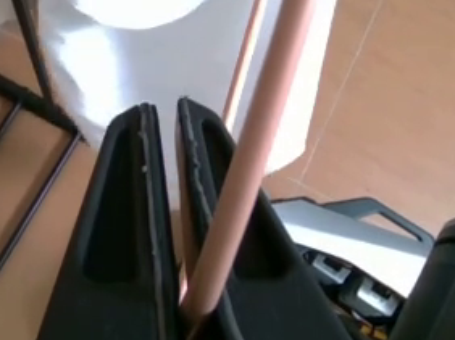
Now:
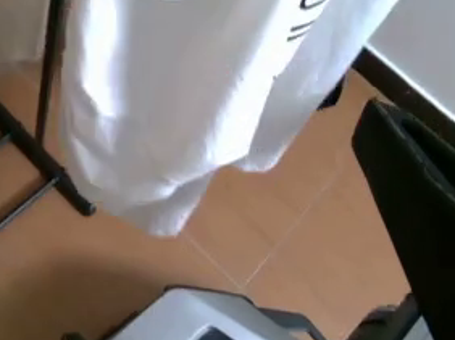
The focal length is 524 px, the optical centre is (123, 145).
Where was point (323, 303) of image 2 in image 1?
[386, 170]
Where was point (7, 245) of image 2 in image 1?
[54, 213]
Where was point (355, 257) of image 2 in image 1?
[409, 111]
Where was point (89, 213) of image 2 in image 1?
hidden
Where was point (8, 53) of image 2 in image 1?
out of view
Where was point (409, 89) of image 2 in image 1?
out of view
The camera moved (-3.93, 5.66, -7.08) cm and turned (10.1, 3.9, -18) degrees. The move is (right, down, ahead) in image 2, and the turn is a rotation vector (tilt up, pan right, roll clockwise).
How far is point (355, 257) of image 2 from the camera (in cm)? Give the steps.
Match in image 1: (409, 111)
Lens distortion: small
With the camera's turn undone = (409, 111) rotated by (-10.1, -3.9, 18) degrees = (352, 285)
Shift in y = 285 - 257 = 28 px
Pixels from centre = 285 - 145 = 140 px
Depth = (focal length · move down - pixels from centre · move ahead) / shift = (524 · 5.66 - 140 · (-7.08)) / 28 = (2965.84 - (-991.2)) / 28 = 3957.04 / 28 = 141.3 cm
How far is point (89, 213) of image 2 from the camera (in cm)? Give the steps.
Match in image 1: hidden, so can't triangulate
Depth by eye ≈ 128.8 cm
